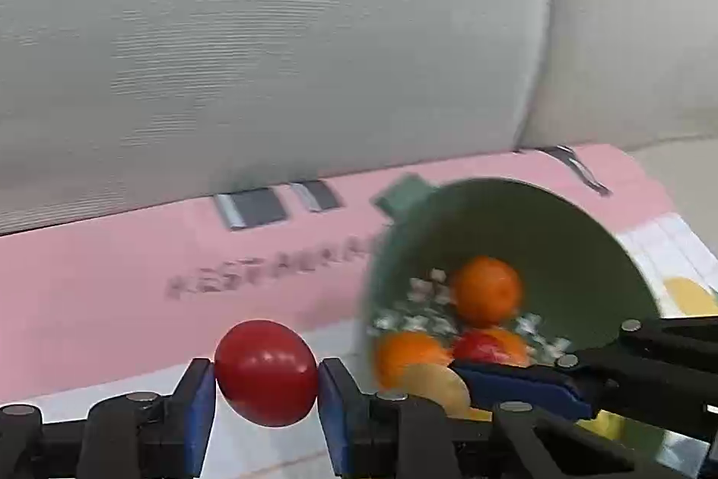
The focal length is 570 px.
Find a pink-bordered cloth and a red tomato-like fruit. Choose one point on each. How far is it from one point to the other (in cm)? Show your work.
Pink-bordered cloth: pixel (4, 309), depth ≈ 29.9 cm
Red tomato-like fruit: pixel (266, 374), depth ≈ 14.0 cm
Gap in the image plane ≈ 15.5 cm
Depth gap = 29.9 − 14.0 = 15.9 cm
Distance = √(gap in the image plane² + depth gap²) = √(15.5² + 15.9²) = 22.2 cm
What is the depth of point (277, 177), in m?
0.40
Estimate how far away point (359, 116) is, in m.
0.40
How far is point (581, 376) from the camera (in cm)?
14.9
